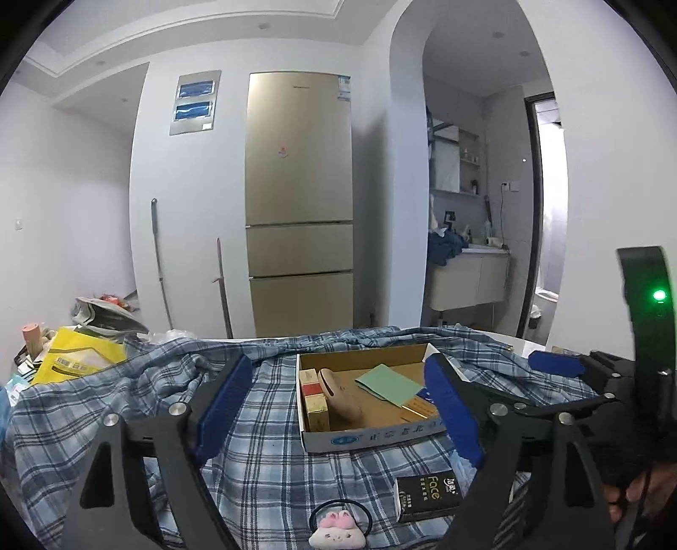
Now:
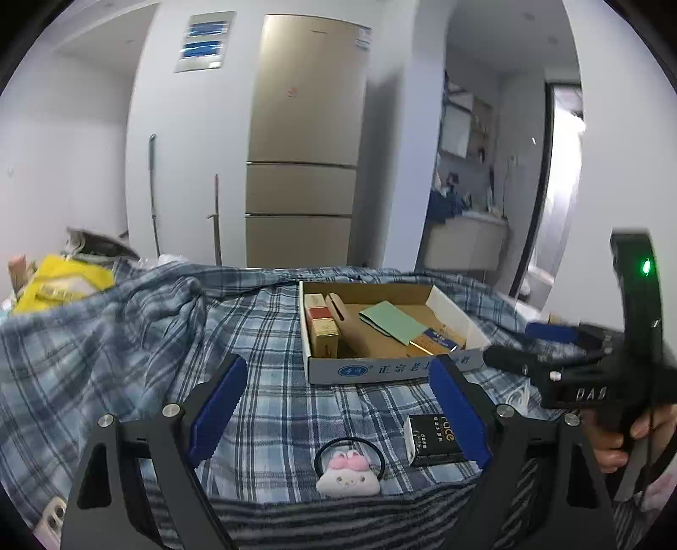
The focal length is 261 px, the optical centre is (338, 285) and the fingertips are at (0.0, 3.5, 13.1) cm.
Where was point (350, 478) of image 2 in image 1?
[337, 535]
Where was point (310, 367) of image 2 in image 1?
[305, 439]
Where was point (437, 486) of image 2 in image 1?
[423, 538]
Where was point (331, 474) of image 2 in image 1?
[321, 531]
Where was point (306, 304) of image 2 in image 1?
[301, 380]
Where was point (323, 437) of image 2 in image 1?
[318, 499]
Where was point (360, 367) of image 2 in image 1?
[351, 437]
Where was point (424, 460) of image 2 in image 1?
[410, 517]
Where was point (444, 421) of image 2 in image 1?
[430, 481]
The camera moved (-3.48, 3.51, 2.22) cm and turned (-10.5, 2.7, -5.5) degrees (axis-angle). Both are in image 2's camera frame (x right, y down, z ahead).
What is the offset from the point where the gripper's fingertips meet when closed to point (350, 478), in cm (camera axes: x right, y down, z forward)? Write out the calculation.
Same point in image 1: (337, 535)
Lens distortion: too large to triangulate
Estimated depth ~ 15.1 cm
Right of the camera ~ 0.9 cm
Down from the camera ~ 14.0 cm
Offset = (right, down, depth) - fingertips = (0.9, 14.0, 15.1) - (0.0, 3.5, 13.1) = (0.9, 10.5, 2.0) cm
Between the fingers? no
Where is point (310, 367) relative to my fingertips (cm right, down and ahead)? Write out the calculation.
Same point in image 1: (305, 439)
Lens distortion: too large to triangulate
Estimated depth ~ 25.0 cm
Right of the camera ~ -2.7 cm
Down from the camera ~ 8.1 cm
Offset = (right, down, depth) - fingertips = (-2.7, 8.1, 25.0) - (0.0, 3.5, 13.1) = (-2.7, 4.6, 11.9) cm
Between the fingers? no
